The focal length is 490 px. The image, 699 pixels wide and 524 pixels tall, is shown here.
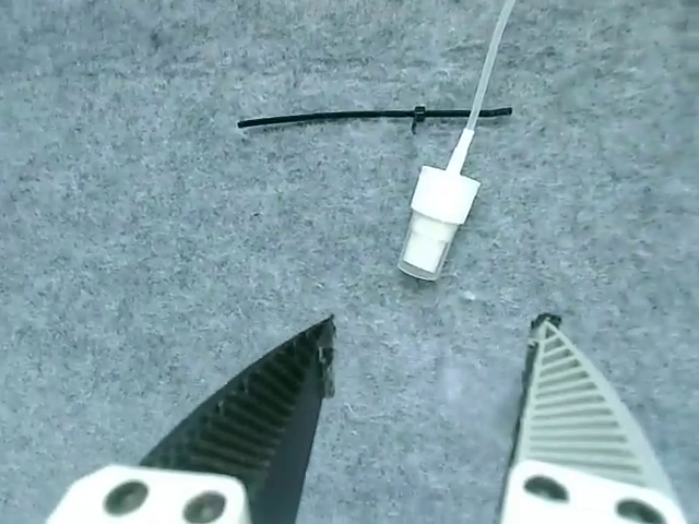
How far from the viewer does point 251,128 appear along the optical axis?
0.701 feet

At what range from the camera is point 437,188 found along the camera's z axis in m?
0.18

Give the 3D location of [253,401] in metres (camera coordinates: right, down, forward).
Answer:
(-0.020, 0.029, 0.101)

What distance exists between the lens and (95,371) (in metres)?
0.26

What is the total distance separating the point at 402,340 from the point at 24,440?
22.1 centimetres

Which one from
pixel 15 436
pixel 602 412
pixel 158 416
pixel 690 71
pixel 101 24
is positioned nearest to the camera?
pixel 602 412

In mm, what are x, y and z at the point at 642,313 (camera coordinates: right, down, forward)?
(114, 20, 192)

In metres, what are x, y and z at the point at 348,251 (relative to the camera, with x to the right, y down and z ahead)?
(0.000, -0.004, 0.214)

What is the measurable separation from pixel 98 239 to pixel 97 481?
19.1cm

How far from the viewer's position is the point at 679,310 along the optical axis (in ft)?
0.62

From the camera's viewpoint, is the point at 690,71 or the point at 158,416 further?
the point at 158,416

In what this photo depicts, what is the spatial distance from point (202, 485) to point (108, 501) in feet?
0.04

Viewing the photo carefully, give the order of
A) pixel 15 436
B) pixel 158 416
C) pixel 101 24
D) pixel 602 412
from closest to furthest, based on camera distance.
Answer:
pixel 602 412 < pixel 101 24 < pixel 158 416 < pixel 15 436

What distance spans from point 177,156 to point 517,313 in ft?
0.54

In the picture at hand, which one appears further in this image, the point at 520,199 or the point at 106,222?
the point at 106,222

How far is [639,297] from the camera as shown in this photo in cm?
19.1

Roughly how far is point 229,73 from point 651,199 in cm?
17.5

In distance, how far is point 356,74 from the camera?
0.20 meters

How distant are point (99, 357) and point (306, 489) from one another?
0.405 feet

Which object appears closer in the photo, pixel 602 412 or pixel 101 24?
pixel 602 412

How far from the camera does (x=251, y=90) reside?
21.1 centimetres

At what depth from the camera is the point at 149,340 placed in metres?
0.24

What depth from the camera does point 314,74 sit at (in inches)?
8.03
